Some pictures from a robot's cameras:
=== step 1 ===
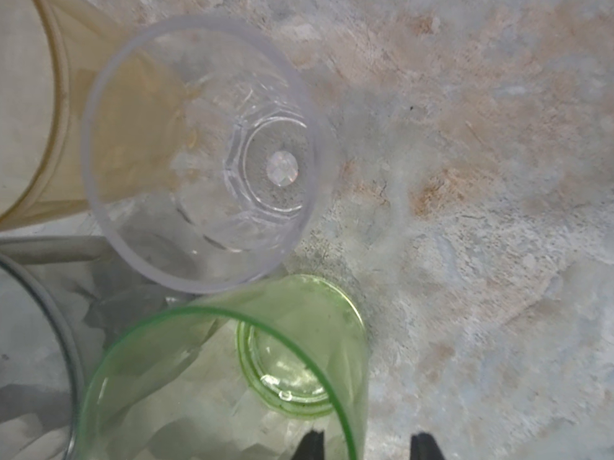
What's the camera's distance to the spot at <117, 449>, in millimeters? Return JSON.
{"estimate_mm": 127}
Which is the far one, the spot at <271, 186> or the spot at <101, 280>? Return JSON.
{"estimate": "spot at <271, 186>"}
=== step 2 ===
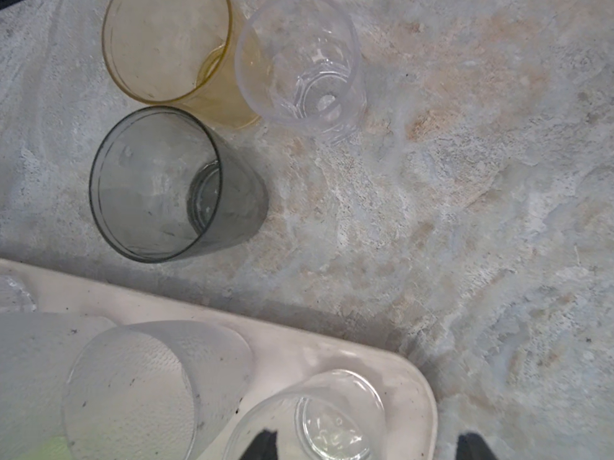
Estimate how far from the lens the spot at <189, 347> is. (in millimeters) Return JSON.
{"estimate_mm": 214}
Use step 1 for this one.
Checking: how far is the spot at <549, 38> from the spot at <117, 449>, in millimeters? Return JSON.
{"estimate_mm": 188}
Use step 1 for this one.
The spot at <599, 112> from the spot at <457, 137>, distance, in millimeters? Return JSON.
{"estimate_mm": 52}
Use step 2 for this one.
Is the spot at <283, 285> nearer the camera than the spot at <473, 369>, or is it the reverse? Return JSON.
{"estimate": "spot at <473, 369>"}
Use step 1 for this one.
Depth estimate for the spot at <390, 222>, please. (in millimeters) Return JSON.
{"estimate_mm": 166}
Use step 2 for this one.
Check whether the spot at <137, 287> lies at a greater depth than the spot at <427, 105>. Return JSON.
{"estimate": true}
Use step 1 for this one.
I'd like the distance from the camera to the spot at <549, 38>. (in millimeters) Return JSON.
{"estimate_mm": 142}
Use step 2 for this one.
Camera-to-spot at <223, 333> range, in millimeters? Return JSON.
{"estimate_mm": 260}
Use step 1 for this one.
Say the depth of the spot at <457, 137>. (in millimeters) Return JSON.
{"estimate_mm": 155}
